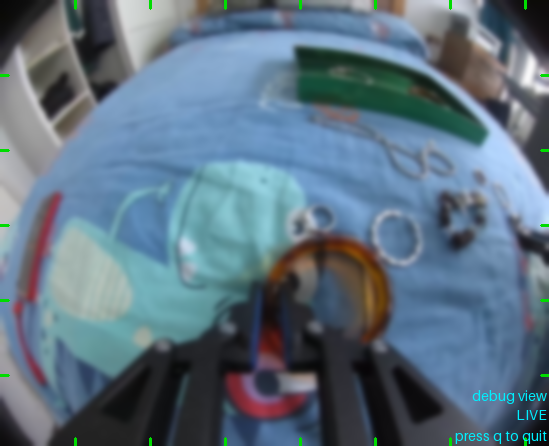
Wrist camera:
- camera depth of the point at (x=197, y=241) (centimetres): 13.2
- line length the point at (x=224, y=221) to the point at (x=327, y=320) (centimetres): 8.9
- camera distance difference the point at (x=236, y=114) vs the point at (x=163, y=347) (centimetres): 13.2
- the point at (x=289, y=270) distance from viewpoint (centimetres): 12.1
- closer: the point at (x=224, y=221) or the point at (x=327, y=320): point at (x=327, y=320)
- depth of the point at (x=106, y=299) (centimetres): 11.4
